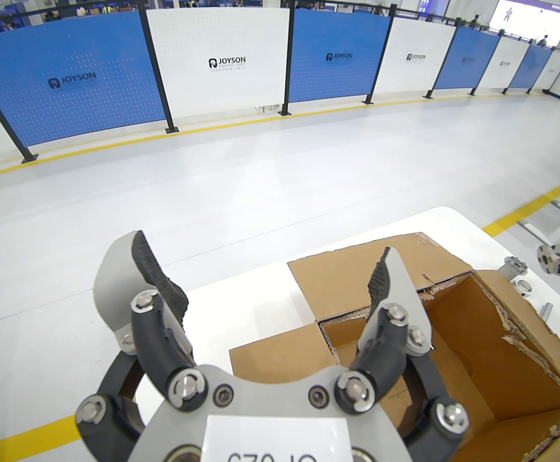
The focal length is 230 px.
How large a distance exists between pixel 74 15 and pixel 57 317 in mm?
2257

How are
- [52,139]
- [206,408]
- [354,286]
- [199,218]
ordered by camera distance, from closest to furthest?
[206,408], [354,286], [199,218], [52,139]

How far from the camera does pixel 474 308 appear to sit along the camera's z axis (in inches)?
15.24

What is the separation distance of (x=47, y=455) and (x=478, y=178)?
345.5 centimetres

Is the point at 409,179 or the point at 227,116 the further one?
the point at 227,116

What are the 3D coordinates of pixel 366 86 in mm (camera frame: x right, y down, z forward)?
(1219, -2029, 3221)

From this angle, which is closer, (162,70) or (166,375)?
(166,375)

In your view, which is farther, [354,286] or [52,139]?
[52,139]

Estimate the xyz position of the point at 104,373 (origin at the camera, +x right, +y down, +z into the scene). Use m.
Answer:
(-0.759, 0.615, 0.877)

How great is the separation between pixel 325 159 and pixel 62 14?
2.459 metres

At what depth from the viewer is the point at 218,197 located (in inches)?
67.91

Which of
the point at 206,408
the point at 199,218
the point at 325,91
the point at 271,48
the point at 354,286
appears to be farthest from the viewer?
the point at 325,91

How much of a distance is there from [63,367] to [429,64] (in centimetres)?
514.4

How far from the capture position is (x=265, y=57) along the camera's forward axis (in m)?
2.435

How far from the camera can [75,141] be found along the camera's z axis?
217.2 cm

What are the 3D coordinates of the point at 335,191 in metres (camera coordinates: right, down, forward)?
(0.457, -0.325, 1.884)

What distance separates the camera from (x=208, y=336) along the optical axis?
16.83 inches

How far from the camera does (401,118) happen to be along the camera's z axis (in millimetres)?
3110

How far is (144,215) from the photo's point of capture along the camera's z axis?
1.545m

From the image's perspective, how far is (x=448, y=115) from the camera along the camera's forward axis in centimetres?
338.8

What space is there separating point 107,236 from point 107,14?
1797 mm

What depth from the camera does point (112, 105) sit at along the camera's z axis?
6.692 ft

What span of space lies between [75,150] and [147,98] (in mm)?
896
